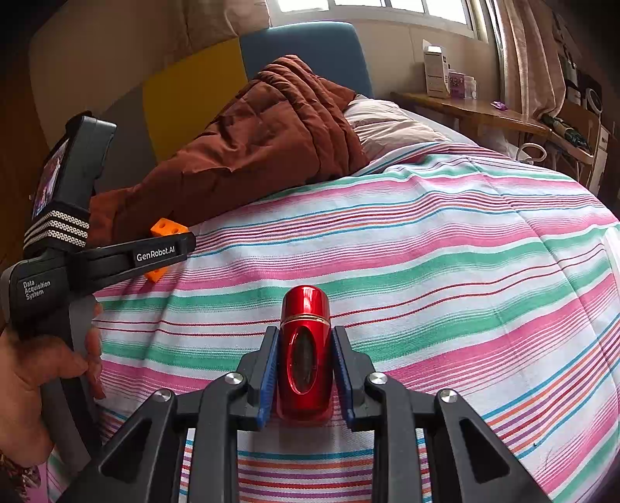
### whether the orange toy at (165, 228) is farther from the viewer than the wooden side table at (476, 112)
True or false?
False

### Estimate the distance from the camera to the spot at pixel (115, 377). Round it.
About 12 centimetres.

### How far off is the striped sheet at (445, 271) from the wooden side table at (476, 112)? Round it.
My estimate is 64 centimetres.

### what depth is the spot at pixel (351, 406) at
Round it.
It's about 7 centimetres away.

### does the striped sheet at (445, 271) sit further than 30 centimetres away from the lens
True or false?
False

